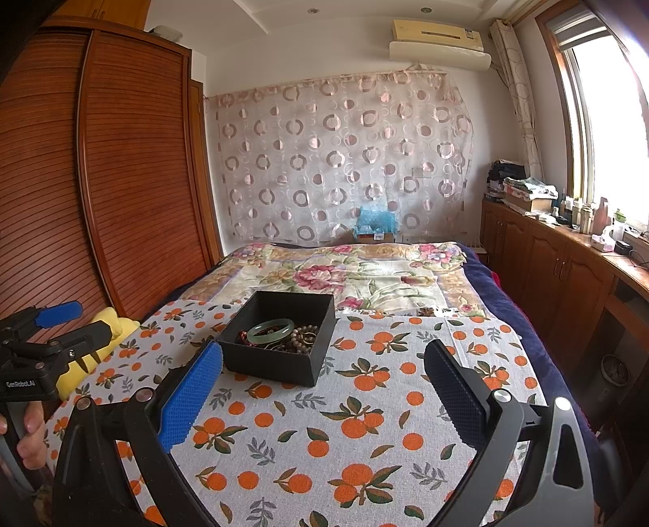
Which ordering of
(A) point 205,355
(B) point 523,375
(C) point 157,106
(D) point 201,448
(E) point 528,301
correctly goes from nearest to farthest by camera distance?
(A) point 205,355 → (D) point 201,448 → (B) point 523,375 → (C) point 157,106 → (E) point 528,301

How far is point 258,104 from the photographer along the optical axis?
1797 millimetres

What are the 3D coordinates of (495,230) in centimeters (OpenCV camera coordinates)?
(138.2, -34.9, 164.3)

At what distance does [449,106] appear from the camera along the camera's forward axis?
1537mm

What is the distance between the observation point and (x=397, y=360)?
303 millimetres

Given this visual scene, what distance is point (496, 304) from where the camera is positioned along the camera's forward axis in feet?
2.687

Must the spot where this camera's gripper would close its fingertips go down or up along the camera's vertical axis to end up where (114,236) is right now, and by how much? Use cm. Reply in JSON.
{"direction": "up", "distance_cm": 18.3}

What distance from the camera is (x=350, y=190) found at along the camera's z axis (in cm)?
204.3

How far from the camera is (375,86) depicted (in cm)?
159.9

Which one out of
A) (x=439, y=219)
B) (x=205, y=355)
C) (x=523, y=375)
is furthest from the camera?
(x=439, y=219)

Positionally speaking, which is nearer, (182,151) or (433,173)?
(182,151)

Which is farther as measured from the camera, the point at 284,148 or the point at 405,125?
the point at 284,148

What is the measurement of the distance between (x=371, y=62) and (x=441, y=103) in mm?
689

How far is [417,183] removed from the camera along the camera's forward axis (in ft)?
6.203

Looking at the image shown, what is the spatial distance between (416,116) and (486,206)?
37.61 inches

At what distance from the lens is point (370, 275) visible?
1.183 meters

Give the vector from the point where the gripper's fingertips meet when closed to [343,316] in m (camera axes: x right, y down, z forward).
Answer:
(0.032, 0.034, 0.272)

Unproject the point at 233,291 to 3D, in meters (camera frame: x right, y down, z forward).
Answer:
(-0.407, 0.081, 1.087)

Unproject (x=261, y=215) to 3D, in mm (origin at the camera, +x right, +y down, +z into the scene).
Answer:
(-572, -539, 2237)

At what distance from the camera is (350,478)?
17.0cm

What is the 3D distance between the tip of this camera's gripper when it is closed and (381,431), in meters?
0.161

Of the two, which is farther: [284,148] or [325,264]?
[284,148]

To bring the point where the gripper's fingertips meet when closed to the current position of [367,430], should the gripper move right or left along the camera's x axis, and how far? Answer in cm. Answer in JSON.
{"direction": "right", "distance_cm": 4.4}

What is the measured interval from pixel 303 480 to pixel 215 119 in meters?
2.585

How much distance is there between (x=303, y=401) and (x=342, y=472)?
0.100 meters

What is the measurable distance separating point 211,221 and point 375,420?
2.376m

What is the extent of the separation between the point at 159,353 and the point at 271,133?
2075mm
